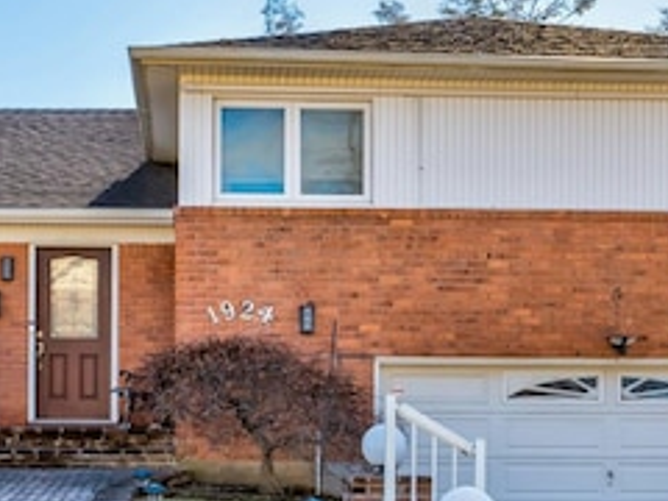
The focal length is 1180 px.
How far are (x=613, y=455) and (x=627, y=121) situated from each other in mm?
3575

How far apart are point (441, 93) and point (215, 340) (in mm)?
3606

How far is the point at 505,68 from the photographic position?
12.4 metres

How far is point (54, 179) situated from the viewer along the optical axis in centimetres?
1591

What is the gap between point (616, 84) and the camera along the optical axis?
12.9 meters

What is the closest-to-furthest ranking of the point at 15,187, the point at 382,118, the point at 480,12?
the point at 382,118
the point at 15,187
the point at 480,12

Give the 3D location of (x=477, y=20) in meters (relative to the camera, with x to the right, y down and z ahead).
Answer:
(1.85, -2.98, 15.45)

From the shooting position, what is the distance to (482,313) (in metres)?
12.6

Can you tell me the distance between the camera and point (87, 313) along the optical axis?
15.2 m

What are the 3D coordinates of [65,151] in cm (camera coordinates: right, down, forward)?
(-395, -145, 1712)

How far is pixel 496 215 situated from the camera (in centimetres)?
1265

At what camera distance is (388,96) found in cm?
1261

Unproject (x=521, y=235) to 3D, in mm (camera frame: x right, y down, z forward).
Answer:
(1989, -163, 12695)

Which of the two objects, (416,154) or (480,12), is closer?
(416,154)

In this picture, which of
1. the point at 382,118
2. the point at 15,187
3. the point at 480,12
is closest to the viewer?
the point at 382,118

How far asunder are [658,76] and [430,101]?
8.01 feet

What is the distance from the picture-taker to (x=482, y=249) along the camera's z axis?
41.4 ft

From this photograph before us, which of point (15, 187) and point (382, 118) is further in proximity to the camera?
point (15, 187)

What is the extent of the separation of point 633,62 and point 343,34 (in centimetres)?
317

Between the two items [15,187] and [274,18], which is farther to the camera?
[274,18]

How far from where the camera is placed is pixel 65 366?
15.1 metres

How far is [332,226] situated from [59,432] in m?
4.41

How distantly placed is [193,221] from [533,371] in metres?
3.93
